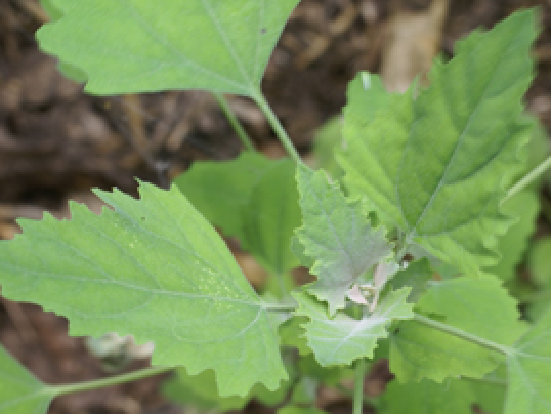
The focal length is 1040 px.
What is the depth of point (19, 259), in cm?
19.0
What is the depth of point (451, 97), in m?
0.198
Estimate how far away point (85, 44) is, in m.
0.220
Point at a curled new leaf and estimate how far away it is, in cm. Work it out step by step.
Location: (445, 146)
Edges: (402, 242), (513, 15)
Span in pixels = √((513 - 402)² + (242 - 15)²) = 253 px
Real span ≈ 5.0 cm
Depth = focal length × real span / span in pixels = 1040 × 5.0 / 253 = 20.6 cm
